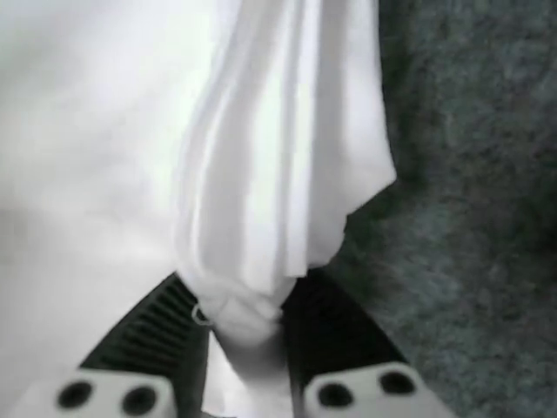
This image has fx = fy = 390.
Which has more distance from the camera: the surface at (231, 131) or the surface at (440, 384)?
The surface at (440, 384)

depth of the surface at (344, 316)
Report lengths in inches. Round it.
~4 inches

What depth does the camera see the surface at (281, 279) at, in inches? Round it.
~4 inches

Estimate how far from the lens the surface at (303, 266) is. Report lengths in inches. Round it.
~4 inches

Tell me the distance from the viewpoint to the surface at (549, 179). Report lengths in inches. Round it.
~4 inches

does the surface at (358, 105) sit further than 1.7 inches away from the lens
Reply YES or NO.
YES

